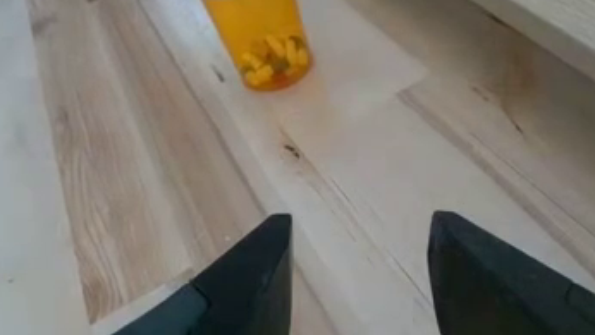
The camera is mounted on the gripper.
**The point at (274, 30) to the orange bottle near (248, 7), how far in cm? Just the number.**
1.7

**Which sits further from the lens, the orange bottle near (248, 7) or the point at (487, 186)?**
orange bottle near (248, 7)

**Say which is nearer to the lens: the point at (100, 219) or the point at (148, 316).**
point at (148, 316)

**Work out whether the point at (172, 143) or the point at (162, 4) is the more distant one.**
point at (162, 4)

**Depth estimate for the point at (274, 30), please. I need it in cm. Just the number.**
25.4

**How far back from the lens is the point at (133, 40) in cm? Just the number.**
34.9

